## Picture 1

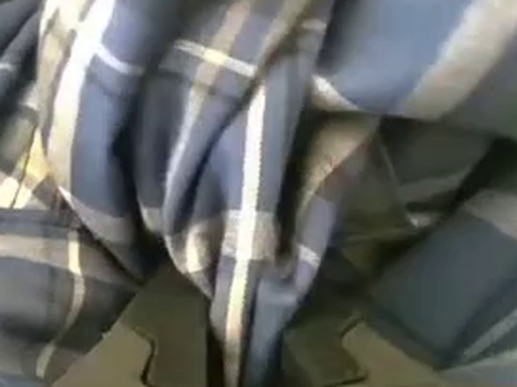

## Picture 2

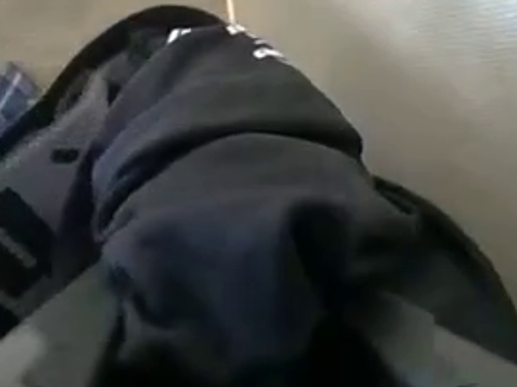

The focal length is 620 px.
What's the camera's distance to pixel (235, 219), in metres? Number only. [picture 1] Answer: 0.082
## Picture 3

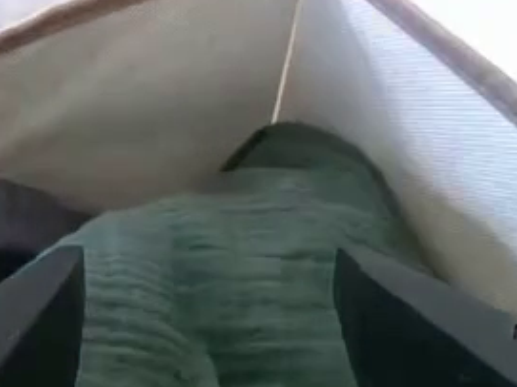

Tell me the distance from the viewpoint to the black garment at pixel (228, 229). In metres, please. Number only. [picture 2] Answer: 0.077
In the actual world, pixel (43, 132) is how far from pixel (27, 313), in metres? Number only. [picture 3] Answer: 0.163
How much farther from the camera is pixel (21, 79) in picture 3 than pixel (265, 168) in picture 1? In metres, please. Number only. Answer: 0.122
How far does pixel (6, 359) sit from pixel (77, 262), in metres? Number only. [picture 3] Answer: 0.032
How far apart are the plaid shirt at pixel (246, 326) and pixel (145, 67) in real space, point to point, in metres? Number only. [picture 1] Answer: 0.038
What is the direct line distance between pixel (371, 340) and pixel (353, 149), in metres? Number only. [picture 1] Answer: 0.028
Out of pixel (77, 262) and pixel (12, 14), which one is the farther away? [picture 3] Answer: pixel (12, 14)
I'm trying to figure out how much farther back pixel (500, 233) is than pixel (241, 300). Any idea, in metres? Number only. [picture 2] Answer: 0.138
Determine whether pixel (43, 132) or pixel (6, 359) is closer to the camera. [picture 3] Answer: pixel (6, 359)
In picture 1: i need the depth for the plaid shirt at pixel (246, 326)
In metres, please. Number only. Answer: 0.079
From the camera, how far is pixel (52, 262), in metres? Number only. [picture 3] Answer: 0.092
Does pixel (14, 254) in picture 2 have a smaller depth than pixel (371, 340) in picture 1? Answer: no
